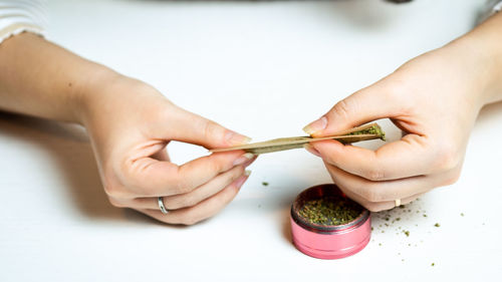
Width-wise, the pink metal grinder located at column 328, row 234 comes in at 5.0 cm.
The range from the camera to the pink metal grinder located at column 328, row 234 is 53.4 cm.
